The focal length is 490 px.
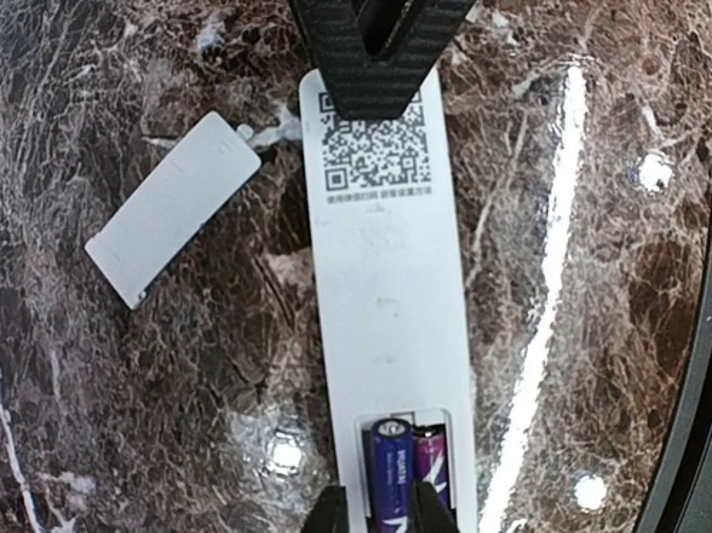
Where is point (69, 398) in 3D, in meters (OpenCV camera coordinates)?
(-0.100, 0.047, 0.147)

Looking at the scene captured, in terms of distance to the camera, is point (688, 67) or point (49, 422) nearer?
point (688, 67)

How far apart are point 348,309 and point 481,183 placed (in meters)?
0.053

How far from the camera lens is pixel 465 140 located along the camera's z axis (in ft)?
0.437

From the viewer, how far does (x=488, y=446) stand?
0.444 ft

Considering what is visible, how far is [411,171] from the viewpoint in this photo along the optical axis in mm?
114

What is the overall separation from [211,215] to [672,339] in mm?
145

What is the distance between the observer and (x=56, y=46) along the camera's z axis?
144mm

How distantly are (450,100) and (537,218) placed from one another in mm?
42

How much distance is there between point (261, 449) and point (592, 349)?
0.340 feet

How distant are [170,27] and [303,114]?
68 millimetres

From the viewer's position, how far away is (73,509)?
0.149 metres

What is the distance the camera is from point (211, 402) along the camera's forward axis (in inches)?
5.59

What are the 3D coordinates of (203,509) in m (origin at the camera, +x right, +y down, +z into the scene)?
(-0.051, 0.081, 0.144)

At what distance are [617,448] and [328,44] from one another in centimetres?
14.0

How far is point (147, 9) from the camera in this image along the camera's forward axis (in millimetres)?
140

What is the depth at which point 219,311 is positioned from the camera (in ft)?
0.462

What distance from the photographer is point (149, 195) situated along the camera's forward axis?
0.138 metres

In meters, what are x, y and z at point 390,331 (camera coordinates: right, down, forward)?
(0.008, 0.015, 0.115)
